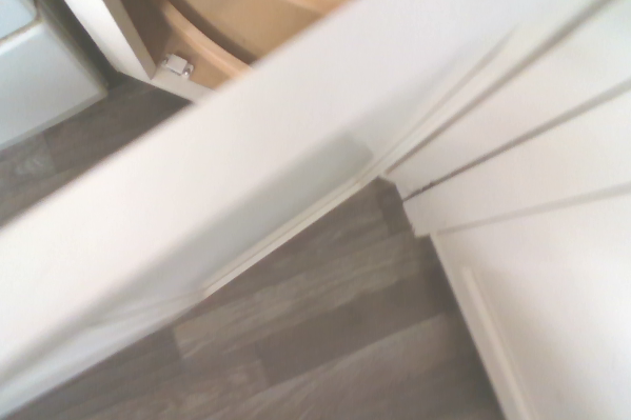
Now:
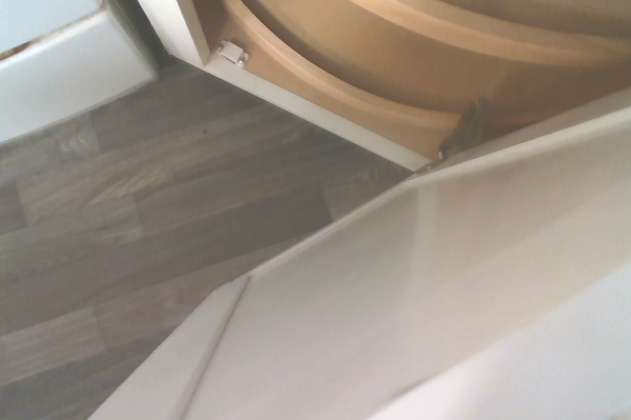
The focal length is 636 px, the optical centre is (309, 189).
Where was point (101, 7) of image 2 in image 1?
[36, 20]
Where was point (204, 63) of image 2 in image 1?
[150, 76]
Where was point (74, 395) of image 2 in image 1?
[42, 415]
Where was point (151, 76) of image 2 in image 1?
[99, 93]
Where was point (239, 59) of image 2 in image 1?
[184, 70]
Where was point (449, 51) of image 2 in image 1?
hidden
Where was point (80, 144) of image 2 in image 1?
[36, 166]
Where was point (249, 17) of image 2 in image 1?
[189, 28]
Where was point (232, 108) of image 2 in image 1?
hidden
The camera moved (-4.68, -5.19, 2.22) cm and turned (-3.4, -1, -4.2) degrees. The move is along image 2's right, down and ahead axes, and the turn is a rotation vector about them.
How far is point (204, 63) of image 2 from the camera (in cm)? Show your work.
Match in image 1: (150, 76)
Lens distortion: small
Without the rotation = (150, 76) rotated by (3.4, 1, 4.2) degrees = (170, 26)
Disparity in y = 26 - 63 = -37 px
Pixels from centre = 26 - 189 = -163 px
Depth = (focal length * move down - pixels from centre * move ahead) / disparity = (636 * (-5.19) - (-163) * 2.22) / (-37) = (-3300.84 - (-361.86)) / (-37) = -2938.98 / (-37) = 79.4 cm
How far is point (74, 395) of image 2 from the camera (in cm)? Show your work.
Match in image 1: (42, 415)
Lens distortion: small
Without the rotation = (42, 415) rotated by (3.4, 1, 4.2) degrees = (46, 353)
Disparity in y = 353 - 395 = -42 px
Pixels from centre = 353 - 189 = 164 px
Depth = (focal length * move down - pixels from centre * move ahead) / disparity = (636 * (-5.19) - 164 * 2.22) / (-42) = (-3300.84 - 364.08) / (-42) = -3664.92 / (-42) = 87.3 cm
